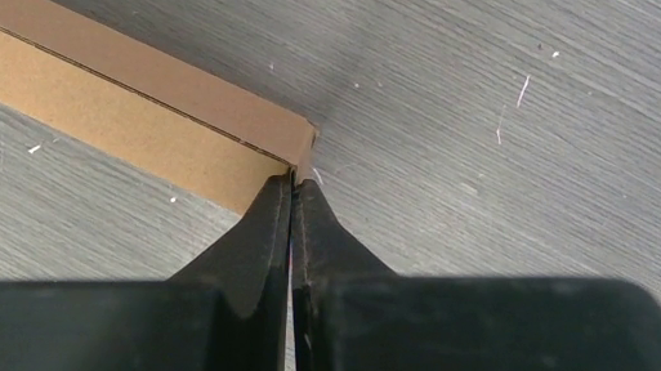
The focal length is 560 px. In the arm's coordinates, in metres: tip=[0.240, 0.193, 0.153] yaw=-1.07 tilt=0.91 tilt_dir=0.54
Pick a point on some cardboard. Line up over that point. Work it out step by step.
Cardboard: at (123, 97)
Where the gripper would land: (304, 166)
Error right in the image: about -0.043 m
Error up in the image: about 0.025 m
Image right, in the arm's axes = (cos(yaw), sin(yaw)) = (cos(-1.07), sin(-1.07)) = (0.480, -0.877)
Image up, in the arm's axes = (-sin(yaw), cos(yaw)) = (0.877, 0.480)
Move = error right * image right + error up * image up = -0.043 * (0.480, -0.877) + 0.025 * (0.877, 0.480) = (0.001, 0.050) m
New position = tip + move = (0.240, 0.193) + (0.001, 0.050) = (0.241, 0.243) m
Length of the move = sqrt(0.001^2 + 0.050^2) = 0.050 m
Lined up to begin with (within 0.02 m)? 0.050 >= 0.02, so no
